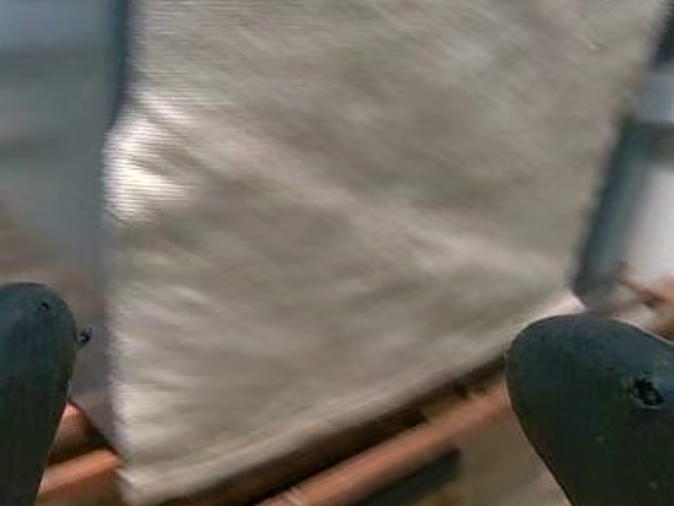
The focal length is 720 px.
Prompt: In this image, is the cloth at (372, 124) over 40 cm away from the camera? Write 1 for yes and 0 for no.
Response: 0

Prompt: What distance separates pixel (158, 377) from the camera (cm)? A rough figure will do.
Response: Roughly 26 cm.

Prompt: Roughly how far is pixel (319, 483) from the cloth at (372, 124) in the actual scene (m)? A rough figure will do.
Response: Just about 0.17 m.

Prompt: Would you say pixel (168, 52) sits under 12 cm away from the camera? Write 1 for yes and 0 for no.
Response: 0

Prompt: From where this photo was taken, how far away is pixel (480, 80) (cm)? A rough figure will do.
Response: I'd say 30 cm.

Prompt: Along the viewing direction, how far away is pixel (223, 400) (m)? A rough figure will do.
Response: That's 0.28 m.

